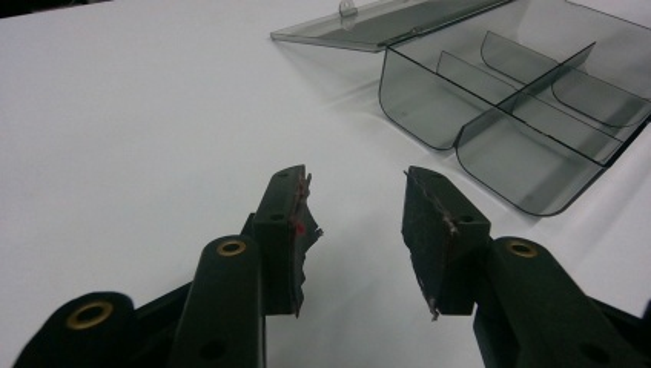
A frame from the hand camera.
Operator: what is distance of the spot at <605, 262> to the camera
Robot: About 0.154 metres
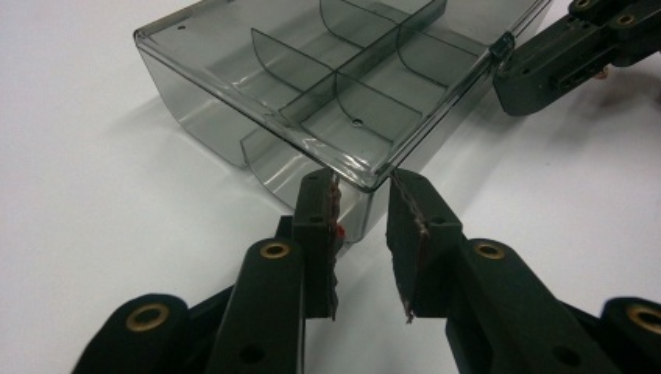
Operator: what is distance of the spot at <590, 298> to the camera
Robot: About 0.126 metres
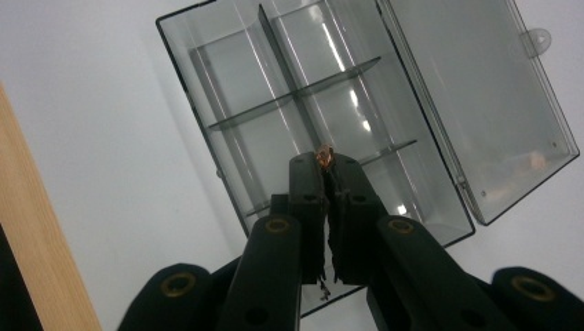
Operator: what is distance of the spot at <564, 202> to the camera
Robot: About 0.227 metres
